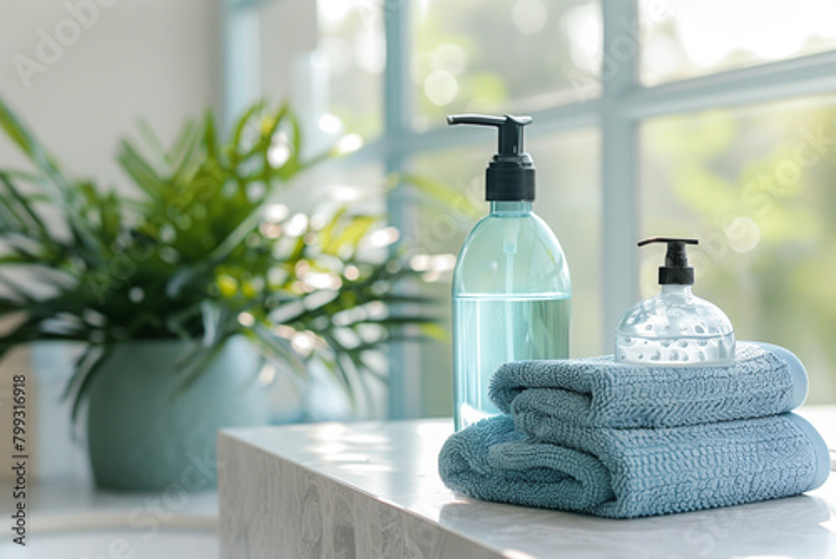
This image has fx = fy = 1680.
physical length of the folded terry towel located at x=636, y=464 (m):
0.216
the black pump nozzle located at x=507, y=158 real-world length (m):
0.056
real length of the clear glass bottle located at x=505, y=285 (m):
0.184
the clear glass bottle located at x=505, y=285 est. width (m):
0.070
